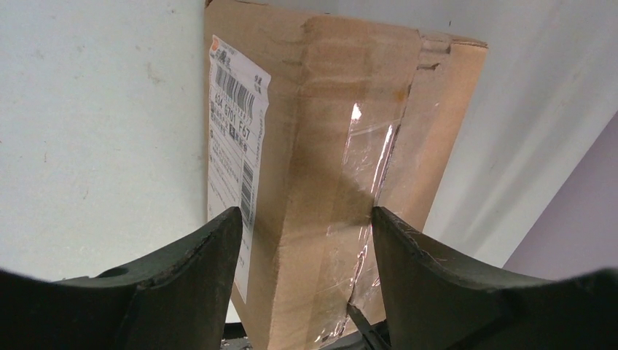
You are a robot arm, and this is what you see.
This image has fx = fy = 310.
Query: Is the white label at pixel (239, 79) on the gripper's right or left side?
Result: Left
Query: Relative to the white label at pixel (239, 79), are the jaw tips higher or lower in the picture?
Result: Lower
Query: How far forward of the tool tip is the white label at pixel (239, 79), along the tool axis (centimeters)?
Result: 3.7 centimeters
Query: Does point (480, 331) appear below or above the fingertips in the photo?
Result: Below
